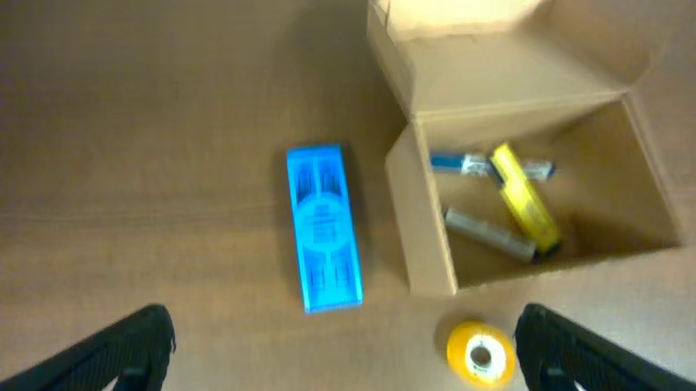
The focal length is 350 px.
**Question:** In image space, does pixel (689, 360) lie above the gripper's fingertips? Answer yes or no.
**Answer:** No.

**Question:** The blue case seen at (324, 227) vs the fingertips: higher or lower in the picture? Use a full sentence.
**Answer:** The blue case seen at (324, 227) is higher in the picture.

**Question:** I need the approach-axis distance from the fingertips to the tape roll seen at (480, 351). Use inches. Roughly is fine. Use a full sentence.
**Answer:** In the pointing direction, the distance still to close between the jaws and the tape roll seen at (480, 351) is 6 inches.

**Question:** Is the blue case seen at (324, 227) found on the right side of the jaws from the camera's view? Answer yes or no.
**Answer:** no

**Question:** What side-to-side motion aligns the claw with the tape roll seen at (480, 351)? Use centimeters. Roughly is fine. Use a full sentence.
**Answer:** For the fingers to line up with the tape roll seen at (480, 351), the hand should shift 12 centimeters right.

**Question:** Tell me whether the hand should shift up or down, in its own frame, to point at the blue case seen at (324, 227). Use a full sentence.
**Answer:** In the gripper frame, pointing straight at the blue case seen at (324, 227) requires the gripper to move down.

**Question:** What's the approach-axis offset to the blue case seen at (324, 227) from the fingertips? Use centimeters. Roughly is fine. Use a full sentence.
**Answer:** The forward offset of the blue case seen at (324, 227) from the gripper's fingertips along the tool axis is 20 centimeters.

